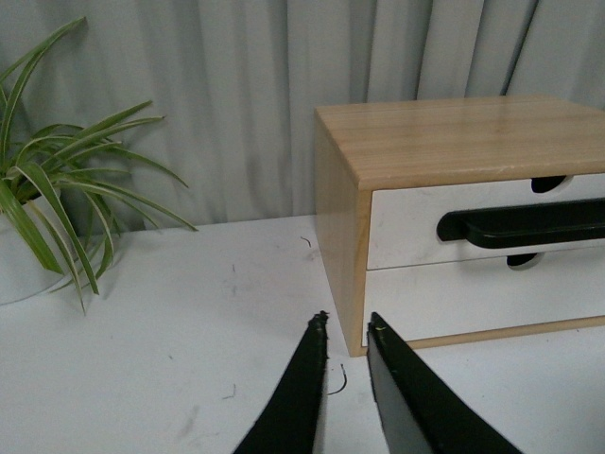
Estimate depth: pixel column 71, row 410.
1. 7.1 in
2. 13.8 in
2. 13.8 in
Quick one: pixel column 551, row 438 or pixel column 131, row 320, which is farther out from the camera?
1. pixel column 131, row 320
2. pixel column 551, row 438
1. pixel column 131, row 320
Find the distance between pixel column 551, row 438 and pixel column 364, row 171.
1. 7.5 in
2. 11.0 in
3. 16.2 in
2. 11.0 in
I'd like the distance from the camera to pixel column 475, row 87.
1. 6.1 in
2. 11.5 in
3. 22.0 in
4. 3.2 in
3. 22.0 in
Looking at this photo, is pixel column 364, row 171 or pixel column 222, row 86 farther from where the picture was taken?
1. pixel column 364, row 171
2. pixel column 222, row 86
2. pixel column 222, row 86
What distance separates pixel column 233, row 257 from the camera?
1. 13.3 in
2. 22.0 in
2. 22.0 in
